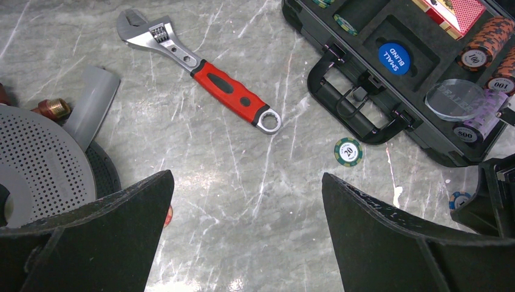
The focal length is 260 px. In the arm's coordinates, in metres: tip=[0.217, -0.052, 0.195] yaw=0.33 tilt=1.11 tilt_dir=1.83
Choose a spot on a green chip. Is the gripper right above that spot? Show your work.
Green chip: pixel (347, 147)
Where the gripper would land: (230, 193)
Error right in the picture ≈ 0.156 m
Error up in the picture ≈ 0.065 m
Picture right, in the arm's axes = (cos(yaw), sin(yaw)) = (cos(0.33), sin(0.33)) = (0.946, 0.324)
Picture up, in the arm's axes = (-sin(yaw), cos(yaw)) = (-0.324, 0.946)
Move = error right × picture right + error up × picture up = 0.156 × (0.946, 0.324) + 0.065 × (-0.324, 0.946) = (0.127, 0.112) m
Goal = tip + move = (0.217, -0.052) + (0.127, 0.112) = (0.344, 0.060) m
Length of the move = √(0.127² + 0.112²) = 0.169 m
Lined up (within 0.02 m)? 0.169 ≥ 0.02, so no
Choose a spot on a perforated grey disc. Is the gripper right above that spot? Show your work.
Perforated grey disc: pixel (47, 179)
Where the gripper would land: (230, 193)
Error right in the picture ≈ -0.177 m
Error up in the picture ≈ 0.006 m
Picture right, in the arm's axes = (cos(yaw), sin(yaw)) = (cos(0.33), sin(0.33)) = (0.946, 0.324)
Picture up, in the arm's axes = (-sin(yaw), cos(yaw)) = (-0.324, 0.946)
Move = error right × picture right + error up × picture up = -0.177 × (0.946, 0.324) + 0.006 × (-0.324, 0.946) = (-0.169, -0.052) m
Goal = tip + move = (0.217, -0.052) + (-0.169, -0.052) = (0.048, -0.104) m
Length of the move = √((-0.169)² + (-0.052)²) = 0.177 m
Lined up (within 0.02 m)? 0.177 ≥ 0.02, so no
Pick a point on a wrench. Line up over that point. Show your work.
Wrench: pixel (147, 36)
Where the gripper would land: (230, 193)
Error right in the picture ≈ -0.116 m
Error up in the picture ≈ 0.197 m
Picture right, in the arm's axes = (cos(yaw), sin(yaw)) = (cos(0.33), sin(0.33)) = (0.946, 0.324)
Picture up, in the arm's axes = (-sin(yaw), cos(yaw)) = (-0.324, 0.946)
Move = error right × picture right + error up × picture up = -0.116 × (0.946, 0.324) + 0.197 × (-0.324, 0.946) = (-0.174, 0.149) m
Goal = tip + move = (0.217, -0.052) + (-0.174, 0.149) = (0.043, 0.097) m
Length of the move = √((-0.174)² + 0.149²) = 0.229 m
Lined up already (within 0.02 m)? 0.229 ≥ 0.02, so no
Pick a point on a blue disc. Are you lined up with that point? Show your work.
Blue disc: pixel (394, 56)
Where the gripper would land: (230, 193)
Error right in the picture ≈ 0.211 m
Error up in the picture ≈ 0.185 m
Picture right, in the arm's axes = (cos(yaw), sin(yaw)) = (cos(0.33), sin(0.33)) = (0.946, 0.324)
Picture up, in the arm's axes = (-sin(yaw), cos(yaw)) = (-0.324, 0.946)
Move = error right × picture right + error up × picture up = 0.211 × (0.946, 0.324) + 0.185 × (-0.324, 0.946) = (0.140, 0.243) m
Goal = tip + move = (0.217, -0.052) + (0.140, 0.243) = (0.357, 0.191) m
Length of the move = √(0.140² + 0.243²) = 0.280 m
Lined up (within 0.02 m)? 0.280 ≥ 0.02, so no
